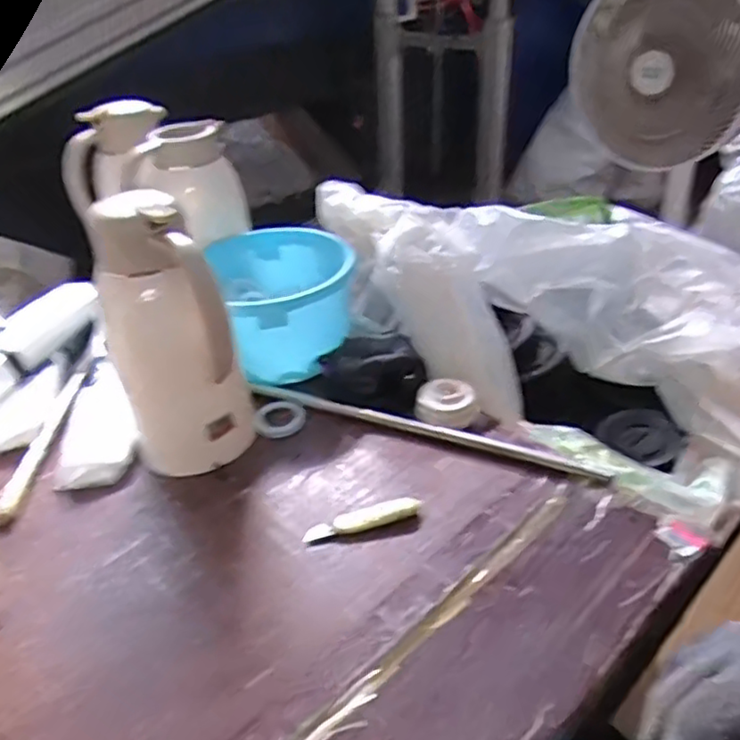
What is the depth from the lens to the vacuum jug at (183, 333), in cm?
67.0
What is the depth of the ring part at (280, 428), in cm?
78.6
